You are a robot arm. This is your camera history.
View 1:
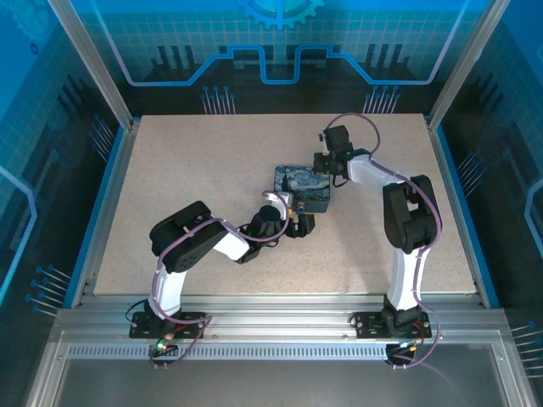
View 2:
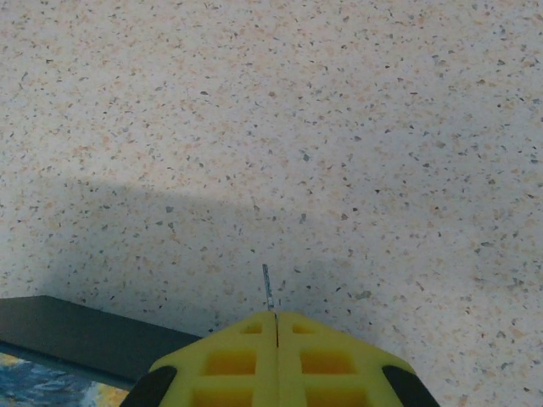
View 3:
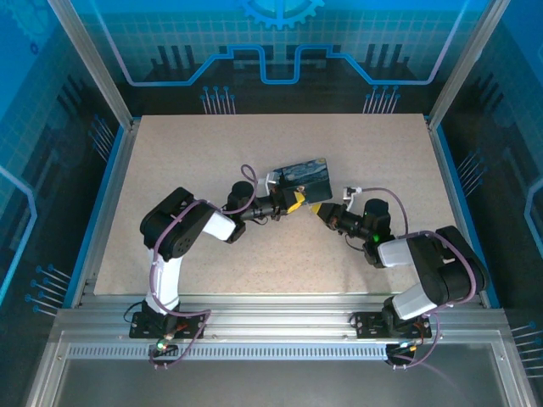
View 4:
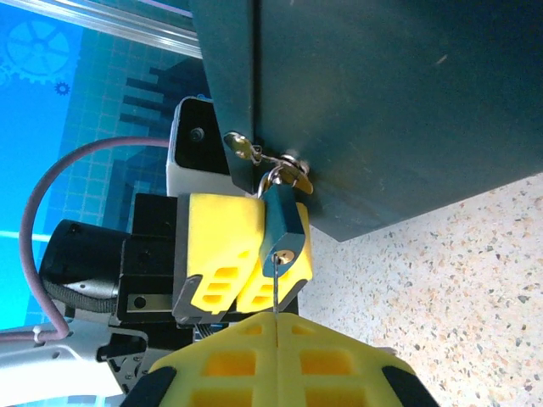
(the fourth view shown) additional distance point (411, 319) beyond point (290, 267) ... 6.7 cm
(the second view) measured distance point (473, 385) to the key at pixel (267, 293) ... 9.8 cm
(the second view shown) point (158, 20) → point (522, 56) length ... 20.8 cm
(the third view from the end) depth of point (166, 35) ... 20.3 cm
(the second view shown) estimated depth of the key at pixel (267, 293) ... 16.1 cm
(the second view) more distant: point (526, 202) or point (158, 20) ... Point (158, 20)
